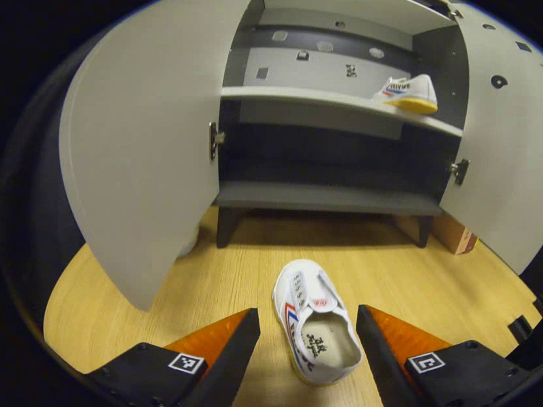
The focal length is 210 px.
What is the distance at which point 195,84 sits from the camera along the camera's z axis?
186 mm

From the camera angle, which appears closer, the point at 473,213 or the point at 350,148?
the point at 473,213

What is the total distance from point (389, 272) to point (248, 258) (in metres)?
0.285

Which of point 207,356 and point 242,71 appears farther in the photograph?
point 242,71

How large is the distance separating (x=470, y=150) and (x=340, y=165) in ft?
1.202

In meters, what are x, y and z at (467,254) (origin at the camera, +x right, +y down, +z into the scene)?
(0.519, 0.146, 0.356)

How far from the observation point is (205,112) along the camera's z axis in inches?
9.35

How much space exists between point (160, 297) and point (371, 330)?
1.084 ft

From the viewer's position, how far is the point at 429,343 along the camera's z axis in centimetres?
6.0

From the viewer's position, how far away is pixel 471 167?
0.247 m

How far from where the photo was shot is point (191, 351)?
0.257ft

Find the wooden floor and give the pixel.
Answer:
(107, 306)

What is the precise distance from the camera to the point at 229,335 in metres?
0.103

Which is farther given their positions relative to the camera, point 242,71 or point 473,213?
point 242,71

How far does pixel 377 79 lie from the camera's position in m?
0.455

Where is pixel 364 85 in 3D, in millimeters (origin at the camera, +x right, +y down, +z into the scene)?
(246, -401, 473)

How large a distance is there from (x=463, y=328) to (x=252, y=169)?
0.588m

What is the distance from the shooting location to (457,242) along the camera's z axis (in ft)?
1.130
